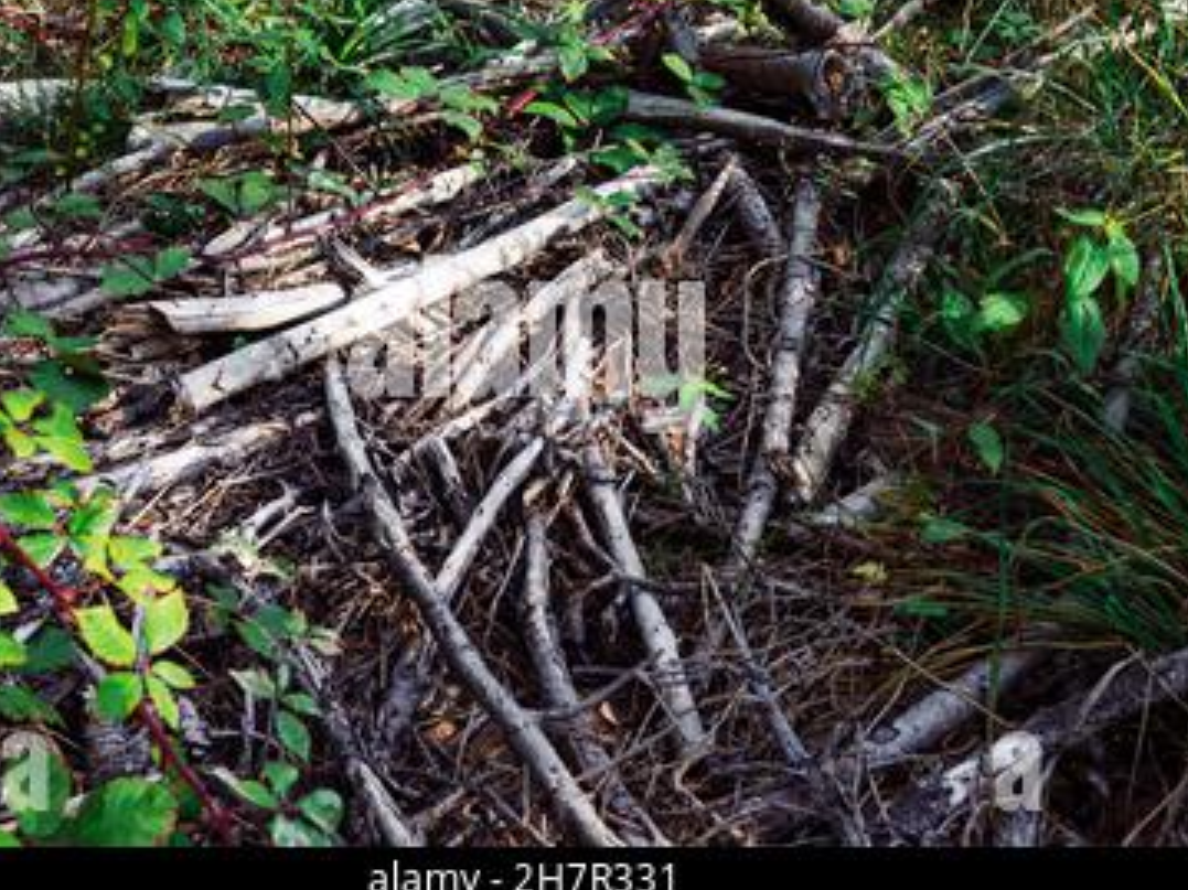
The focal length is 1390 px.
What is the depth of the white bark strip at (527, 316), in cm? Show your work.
Opposite edges: (444, 407), (604, 252)
Physical size ≈ 40.9 cm
Apparent size = √((604 − 444)² + (407 − 252)²) = 223 px
Depth = focal length × physical size ÷ apparent size = 1390 × 40.9 ÷ 223 = 254.9 cm
